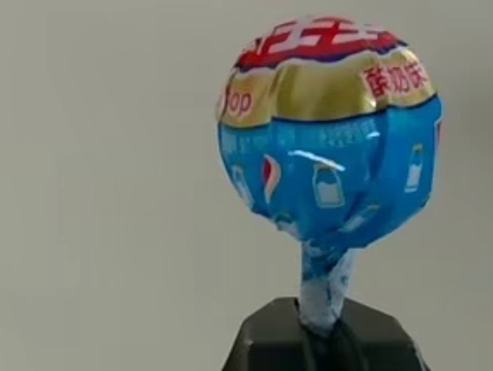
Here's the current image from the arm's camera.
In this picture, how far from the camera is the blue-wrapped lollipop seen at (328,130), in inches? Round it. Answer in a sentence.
The blue-wrapped lollipop seen at (328,130) lies at roughly 3 inches from the camera.
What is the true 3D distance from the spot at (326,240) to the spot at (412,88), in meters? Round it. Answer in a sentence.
The segment joining the spot at (326,240) and the spot at (412,88) has a length of 0.02 meters.
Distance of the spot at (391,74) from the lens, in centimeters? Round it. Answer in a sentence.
The spot at (391,74) sits 8 centimeters from the camera.
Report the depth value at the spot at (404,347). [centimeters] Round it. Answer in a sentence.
From where the picture was taken, the spot at (404,347) is about 8 centimeters away.
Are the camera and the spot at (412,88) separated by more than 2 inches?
Yep
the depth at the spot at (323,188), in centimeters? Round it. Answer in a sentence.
The estimated depth of the spot at (323,188) from the camera is 8 centimeters.
